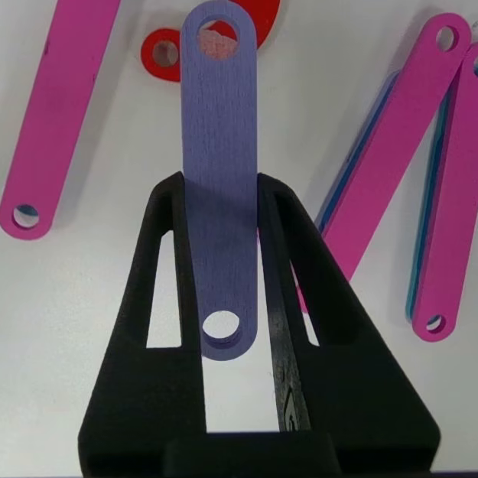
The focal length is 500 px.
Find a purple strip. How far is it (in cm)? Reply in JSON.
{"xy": [218, 130], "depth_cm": 12.3}
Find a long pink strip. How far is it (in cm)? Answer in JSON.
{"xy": [69, 84], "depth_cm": 17.2}
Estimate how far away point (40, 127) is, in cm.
17.4
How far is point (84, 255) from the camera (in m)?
0.199
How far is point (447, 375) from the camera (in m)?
0.242
